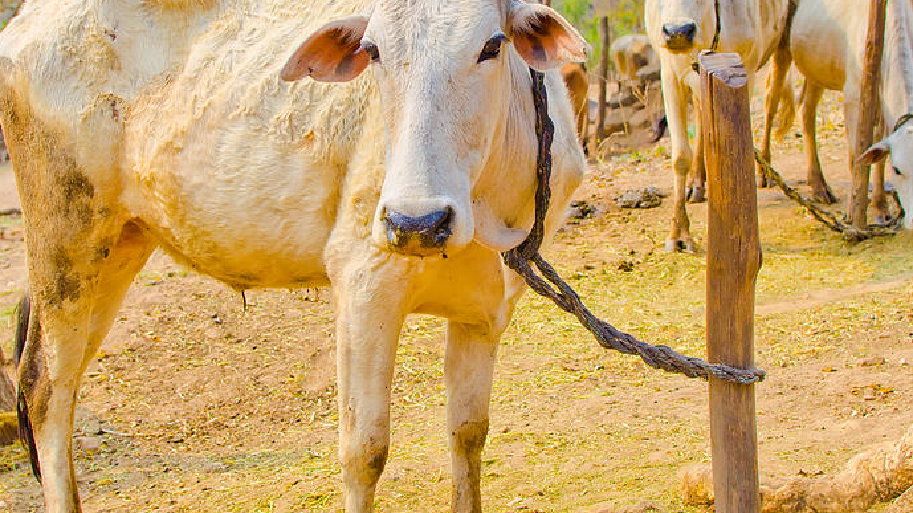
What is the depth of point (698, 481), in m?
4.242
